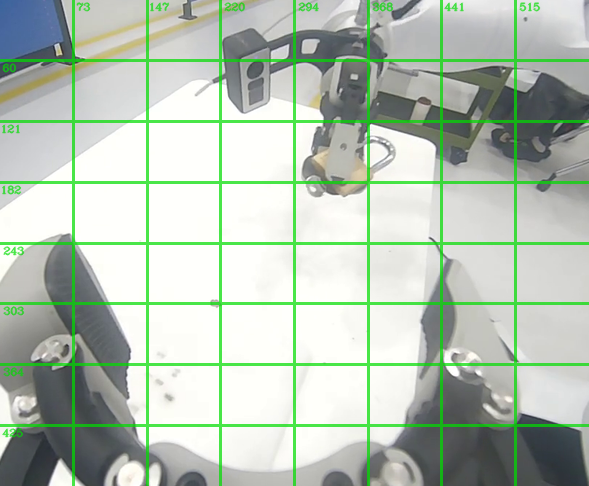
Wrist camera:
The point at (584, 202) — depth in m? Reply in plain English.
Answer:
Roughly 1.909 metres.
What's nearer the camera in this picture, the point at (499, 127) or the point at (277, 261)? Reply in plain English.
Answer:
The point at (277, 261) sits closer.
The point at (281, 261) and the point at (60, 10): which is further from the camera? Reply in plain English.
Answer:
That would be the point at (60, 10).
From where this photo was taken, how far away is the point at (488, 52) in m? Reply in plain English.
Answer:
The depth is 0.386 metres.
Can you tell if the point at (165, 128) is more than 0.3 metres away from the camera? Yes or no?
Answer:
Yes.
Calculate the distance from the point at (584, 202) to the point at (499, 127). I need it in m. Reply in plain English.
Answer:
Somewhere around 0.735 metres.
